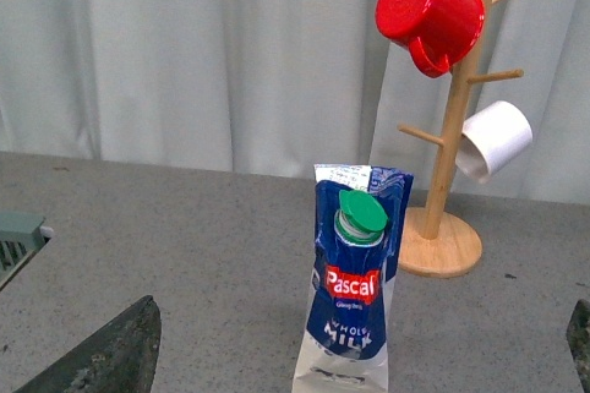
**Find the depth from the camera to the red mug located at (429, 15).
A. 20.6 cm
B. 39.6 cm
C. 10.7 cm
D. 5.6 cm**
B

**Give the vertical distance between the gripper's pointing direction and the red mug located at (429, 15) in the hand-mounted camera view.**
Up by 1.7 cm.

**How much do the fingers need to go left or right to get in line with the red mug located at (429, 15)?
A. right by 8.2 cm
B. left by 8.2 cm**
A

